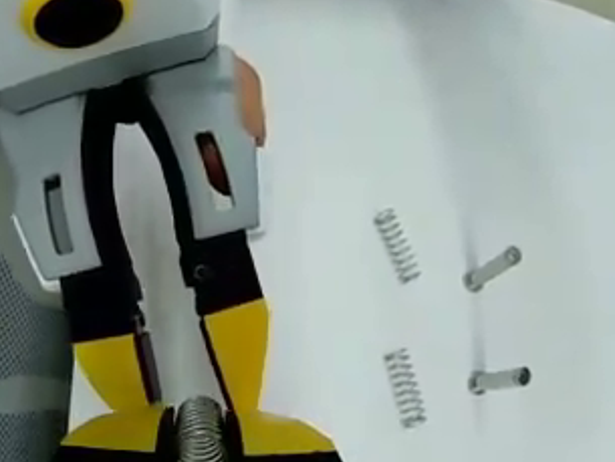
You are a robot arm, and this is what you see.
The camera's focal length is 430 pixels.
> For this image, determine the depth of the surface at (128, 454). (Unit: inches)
3.0
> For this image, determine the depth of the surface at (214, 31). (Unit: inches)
4.7
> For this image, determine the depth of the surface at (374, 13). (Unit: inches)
15.8
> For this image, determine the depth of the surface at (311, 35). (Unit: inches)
14.9
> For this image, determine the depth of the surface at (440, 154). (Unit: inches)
13.4
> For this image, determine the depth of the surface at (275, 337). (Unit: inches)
10.6
